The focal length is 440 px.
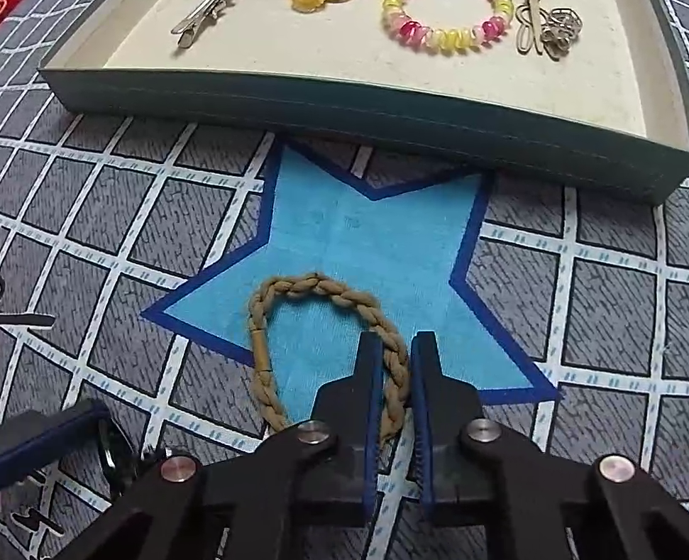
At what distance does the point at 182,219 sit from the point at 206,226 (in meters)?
0.01

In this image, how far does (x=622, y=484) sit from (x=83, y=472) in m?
0.16

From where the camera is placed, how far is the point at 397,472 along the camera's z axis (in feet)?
0.39

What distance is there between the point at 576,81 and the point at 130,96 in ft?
0.65

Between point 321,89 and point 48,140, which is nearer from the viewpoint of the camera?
point 321,89

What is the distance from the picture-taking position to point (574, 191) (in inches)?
5.64

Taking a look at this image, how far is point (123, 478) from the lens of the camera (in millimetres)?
116

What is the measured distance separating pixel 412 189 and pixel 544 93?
0.08 meters

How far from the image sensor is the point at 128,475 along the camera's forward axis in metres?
0.12

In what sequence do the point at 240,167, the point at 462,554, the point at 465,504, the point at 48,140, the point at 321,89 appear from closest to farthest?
the point at 465,504 < the point at 462,554 < the point at 321,89 < the point at 240,167 < the point at 48,140

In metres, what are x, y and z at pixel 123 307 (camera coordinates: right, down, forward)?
(-0.082, 0.012, 0.147)

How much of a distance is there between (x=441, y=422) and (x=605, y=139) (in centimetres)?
10.0

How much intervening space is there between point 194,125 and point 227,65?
35 millimetres

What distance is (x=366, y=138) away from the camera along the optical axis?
15.3cm

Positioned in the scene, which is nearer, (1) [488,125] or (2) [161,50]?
(1) [488,125]

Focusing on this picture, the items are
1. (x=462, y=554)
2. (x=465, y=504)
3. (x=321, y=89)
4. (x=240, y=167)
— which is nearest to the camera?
(x=465, y=504)

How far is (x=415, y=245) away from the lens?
0.469ft

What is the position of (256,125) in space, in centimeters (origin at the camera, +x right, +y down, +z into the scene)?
(-3.6, -6.1, 16.5)

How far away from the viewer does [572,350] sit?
12.5 centimetres

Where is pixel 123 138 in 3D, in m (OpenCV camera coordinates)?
(-0.104, -0.062, 0.177)

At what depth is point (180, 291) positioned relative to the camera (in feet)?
0.48

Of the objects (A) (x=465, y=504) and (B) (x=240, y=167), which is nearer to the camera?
(A) (x=465, y=504)

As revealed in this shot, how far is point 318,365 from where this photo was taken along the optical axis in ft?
0.43
